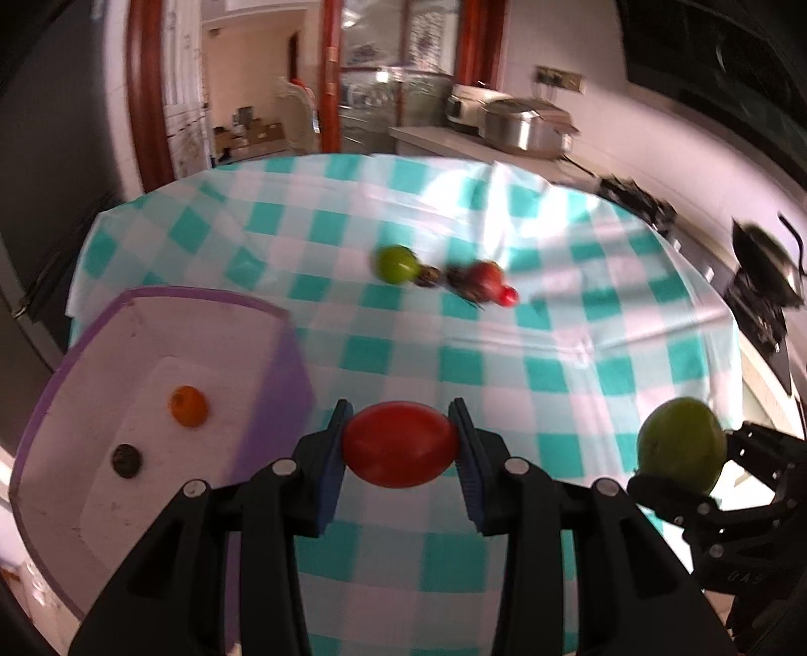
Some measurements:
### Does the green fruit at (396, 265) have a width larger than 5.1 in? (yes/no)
no

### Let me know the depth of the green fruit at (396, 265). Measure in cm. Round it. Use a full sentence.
The distance between the lens and the green fruit at (396, 265) is 44 cm.

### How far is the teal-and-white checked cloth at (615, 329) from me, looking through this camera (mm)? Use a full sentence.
From the lens, the teal-and-white checked cloth at (615, 329) is about 356 mm away.

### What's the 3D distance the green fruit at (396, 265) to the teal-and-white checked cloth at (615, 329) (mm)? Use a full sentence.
The green fruit at (396, 265) and the teal-and-white checked cloth at (615, 329) sit about 324 mm from each other.

